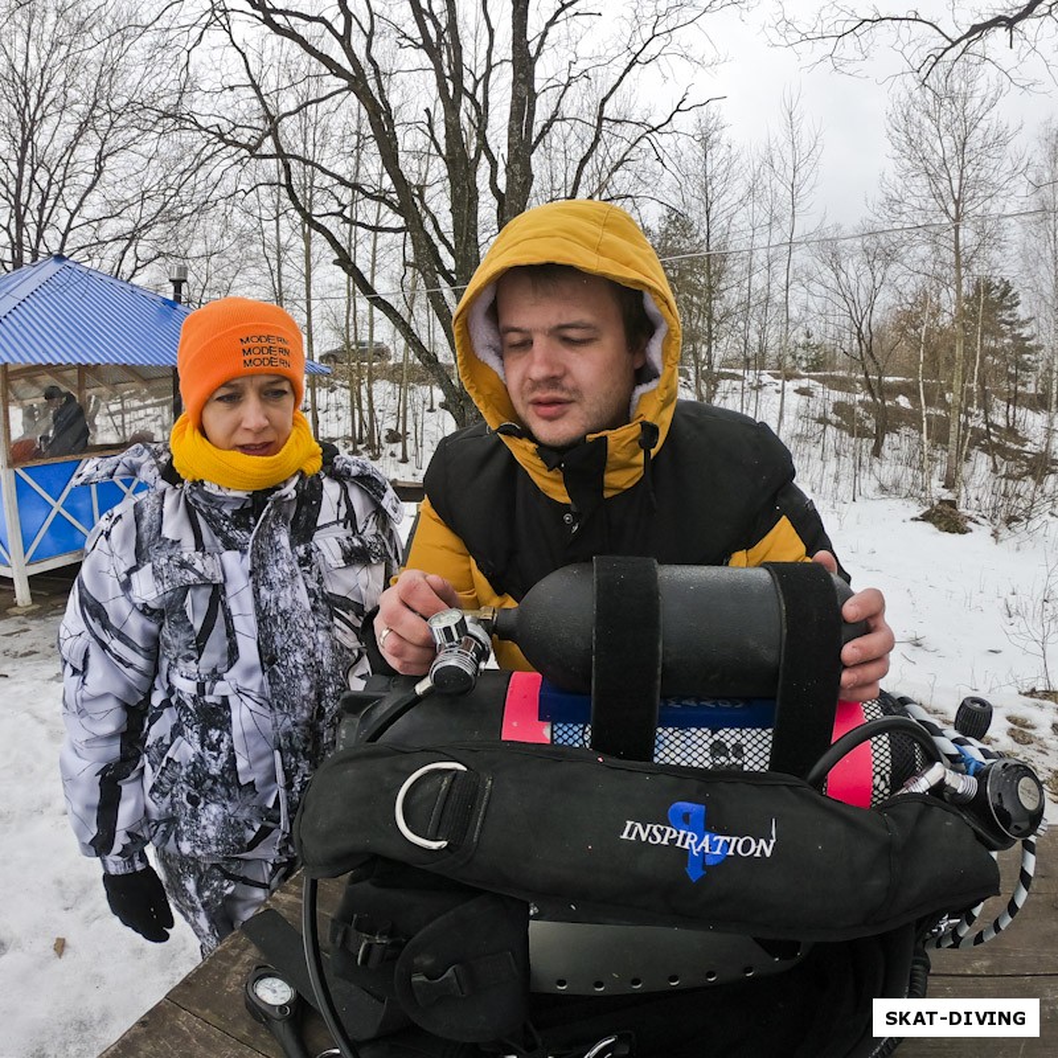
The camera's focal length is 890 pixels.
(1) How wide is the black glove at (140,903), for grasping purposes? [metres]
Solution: Around 0.086 m, I'd say.
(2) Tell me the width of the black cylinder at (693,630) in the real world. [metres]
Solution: About 0.114 m across.
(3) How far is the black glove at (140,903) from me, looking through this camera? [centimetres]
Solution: The depth is 145.0 cm.
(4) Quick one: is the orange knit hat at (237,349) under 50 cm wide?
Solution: Yes
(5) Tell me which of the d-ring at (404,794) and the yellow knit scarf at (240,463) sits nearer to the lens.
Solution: That's the d-ring.
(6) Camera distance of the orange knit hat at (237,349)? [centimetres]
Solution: Around 143.4 cm.
